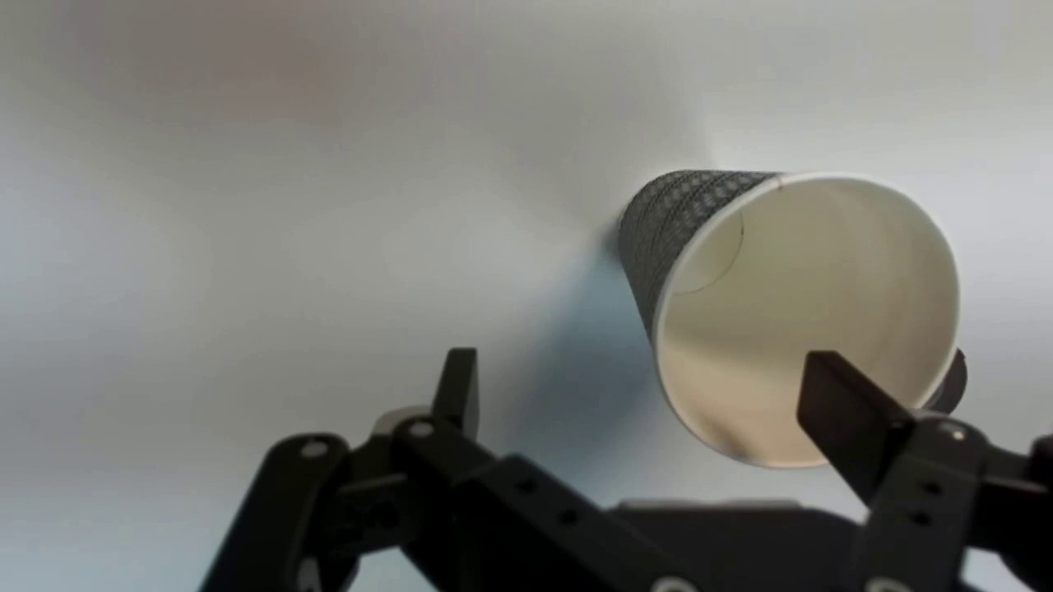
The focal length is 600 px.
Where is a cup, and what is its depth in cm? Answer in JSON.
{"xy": [857, 297], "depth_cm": 19.4}
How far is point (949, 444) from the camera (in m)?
0.111
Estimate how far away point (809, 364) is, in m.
0.157
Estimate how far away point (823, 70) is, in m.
0.266
